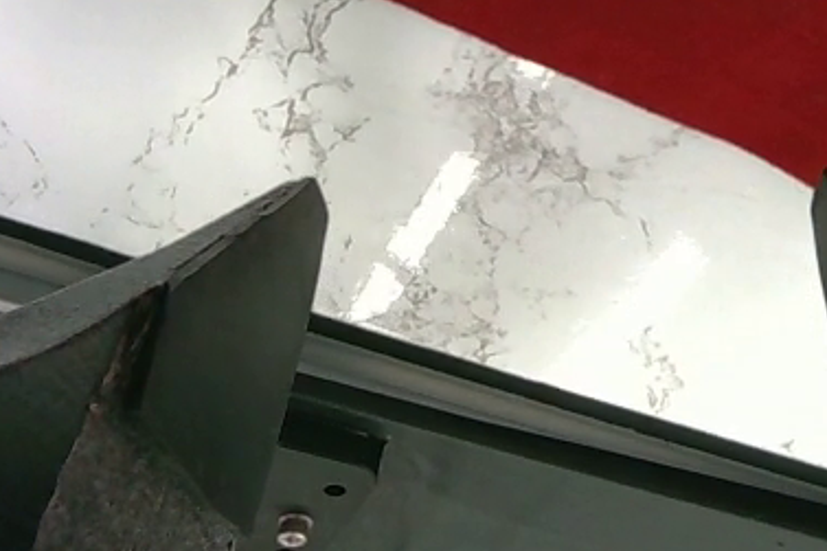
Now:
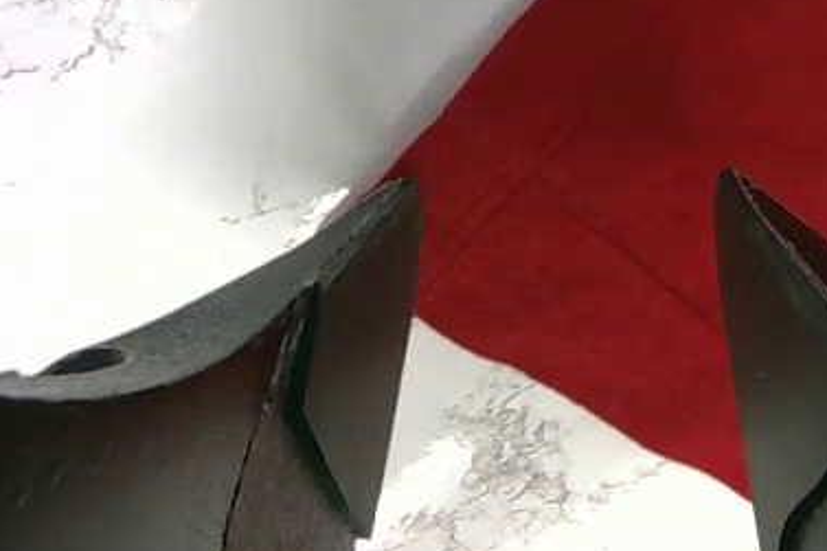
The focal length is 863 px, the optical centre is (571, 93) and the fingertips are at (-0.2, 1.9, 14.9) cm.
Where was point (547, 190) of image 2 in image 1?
out of view
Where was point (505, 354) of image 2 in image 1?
[466, 21]
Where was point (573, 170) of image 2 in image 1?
out of view
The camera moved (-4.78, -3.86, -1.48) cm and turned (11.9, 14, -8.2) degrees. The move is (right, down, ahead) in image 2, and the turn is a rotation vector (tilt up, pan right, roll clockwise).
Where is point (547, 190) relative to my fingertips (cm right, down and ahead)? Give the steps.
Same point in image 1: out of view, so can't triangulate
Depth by eye ≈ 16.0 cm
Right of the camera = (x - centre x) · depth / focal length = (547 - 571) · 16.0 / 863 = -0.4 cm
Down from the camera = (y - centre y) · depth / focal length = (190 - 93) · 16.0 / 863 = 1.8 cm
Offset = (right, down, depth) - fingertips = (-0.4, 1.8, 16.0) - (-0.2, 1.9, 14.9) = (-0.2, -0.1, 1.1) cm
Between the fingers? maybe
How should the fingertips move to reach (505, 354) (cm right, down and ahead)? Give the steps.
Same point in image 1: (466, 21)
Lens distortion: small
Without the rotation = (466, 21) rotated by (-11.9, -14, 8.2) degrees = (239, 171)
Parallax in x = 239 - 505 = -266 px
Pixels from centre = 239 - 571 = -332 px
Depth = (focal length · move right - pixels from centre · move ahead) / parallax = (863 · (-4.78) - (-332) · (-1.48)) / (-266) = (-4125.14 - 491.36) / (-266) = -4616.5 / (-266) = 17.4 cm
Right of the camera = (x - centre x) · depth / focal length = (505 - 571) · 17.4 / 863 = -1.3 cm
Down from the camera = (y - centre y) · depth / focal length = (354 - 93) · 17.4 / 863 = 5.3 cm
Offset = (right, down, depth) - fingertips = (-1.3, 5.3, 17.4) - (-0.2, 1.9, 14.9) = (-1.1, 3.4, 2.5) cm
Between the fingers? no
